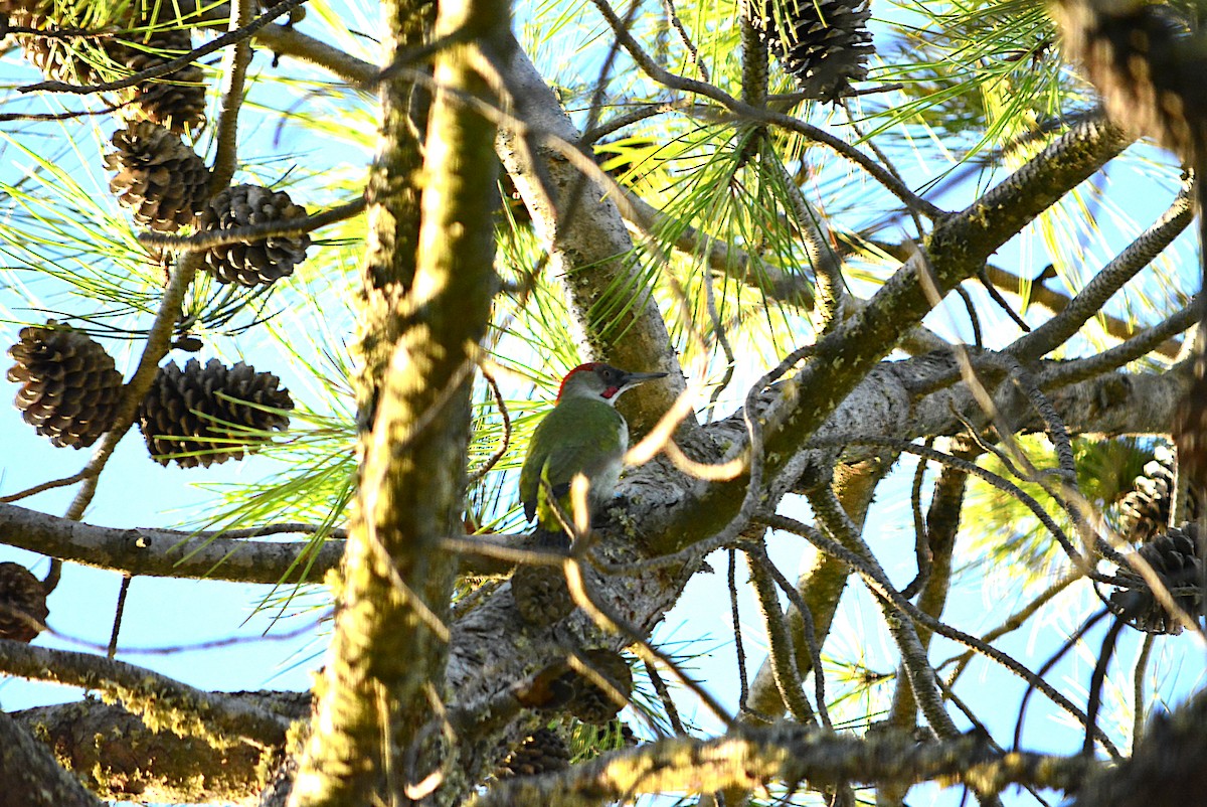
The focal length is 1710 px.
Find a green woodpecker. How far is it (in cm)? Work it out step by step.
Pixel: (578, 443)
Opposite edges: (538, 524), (615, 367)
Size in pixels = √((615 − 538)² + (524 − 367)²) = 175 px
Physical size ≈ 16.7 cm
Depth = focal length × physical size / size in pixels = 1710 × 16.7 / 175 = 163.2 cm
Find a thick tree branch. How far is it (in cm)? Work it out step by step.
Pixel: (584, 245)
Opposite edges: (512, 52), (660, 411)
Size in pixels = √((660 − 512)² + (411 − 52)²) = 388 px
Physical size ≈ 34.9 cm
Depth = focal length × physical size / size in pixels = 1710 × 34.9 / 388 = 153.8 cm
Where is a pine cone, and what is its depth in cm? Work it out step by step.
Pixel: (209, 413)
Opposite edges: (139, 426), (289, 397)
Size in pixels = √((289 − 139)² + (426 − 397)²) = 153 px
Physical size ≈ 14.0 cm
Depth = focal length × physical size / size in pixels = 1710 × 14.0 / 153 = 156.5 cm
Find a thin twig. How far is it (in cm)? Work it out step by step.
Pixel: (928, 619)
Opposite edges: (761, 513), (1116, 749)
Size in pixels = √((1116 − 761)² + (749 − 513)²) = 426 px
Physical size ≈ 31.5 cm
Depth = focal length × physical size / size in pixels = 1710 × 31.5 / 426 = 126.4 cm
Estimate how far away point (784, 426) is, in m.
1.310
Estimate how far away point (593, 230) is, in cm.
153.4
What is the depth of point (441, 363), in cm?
94.6
